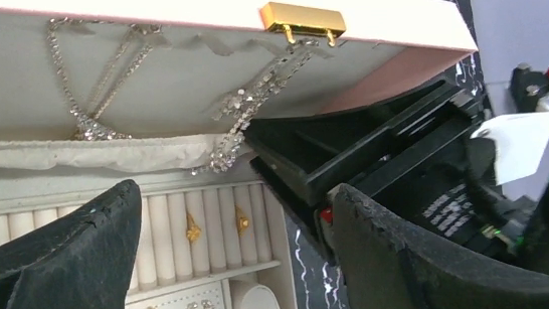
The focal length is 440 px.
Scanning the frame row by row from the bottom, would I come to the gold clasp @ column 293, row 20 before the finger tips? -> no
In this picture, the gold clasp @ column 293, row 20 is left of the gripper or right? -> right
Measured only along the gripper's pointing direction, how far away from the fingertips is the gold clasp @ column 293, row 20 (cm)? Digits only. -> 3.3
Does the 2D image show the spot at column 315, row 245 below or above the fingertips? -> below
